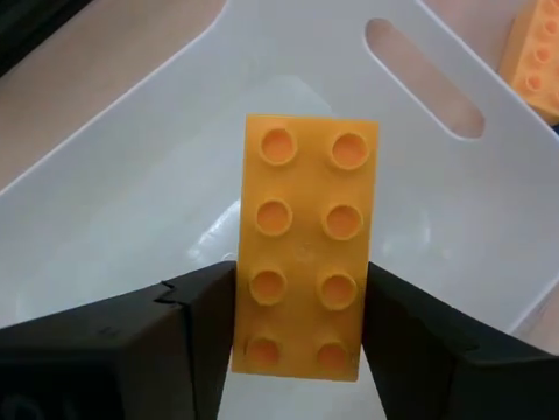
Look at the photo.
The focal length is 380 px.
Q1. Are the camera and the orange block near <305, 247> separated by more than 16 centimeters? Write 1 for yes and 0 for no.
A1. 0

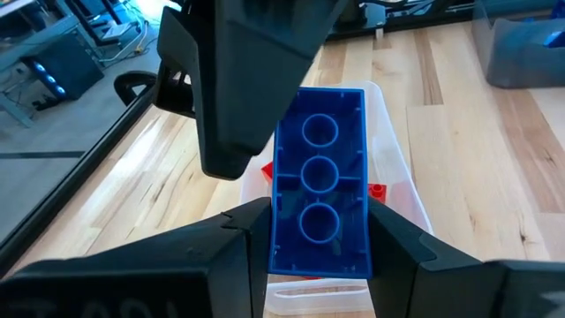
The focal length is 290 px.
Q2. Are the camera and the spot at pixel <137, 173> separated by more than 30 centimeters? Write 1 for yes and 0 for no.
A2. 1

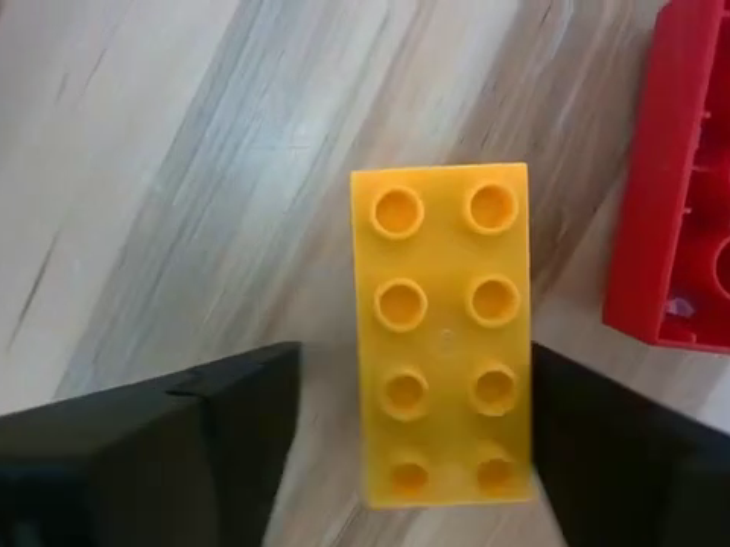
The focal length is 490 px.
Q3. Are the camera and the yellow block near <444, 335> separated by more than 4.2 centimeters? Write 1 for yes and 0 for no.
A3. 1

